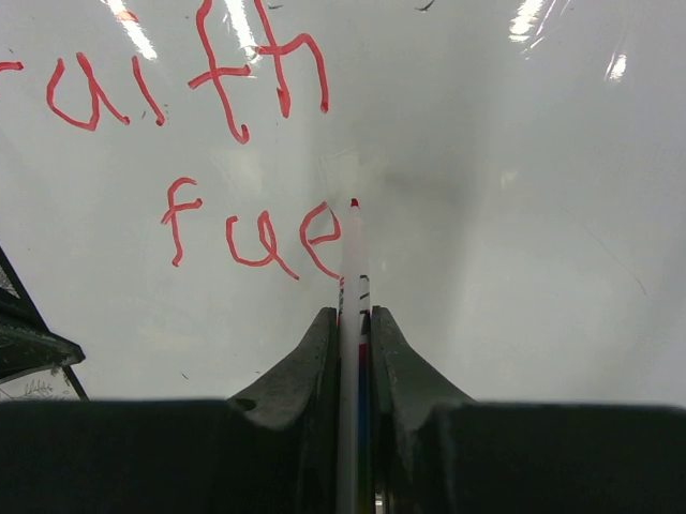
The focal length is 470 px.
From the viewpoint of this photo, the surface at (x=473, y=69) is 170 mm away.
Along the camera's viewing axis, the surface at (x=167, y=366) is 288 mm out.
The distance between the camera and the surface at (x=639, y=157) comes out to 182 mm.
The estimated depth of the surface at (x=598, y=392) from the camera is 262 mm.
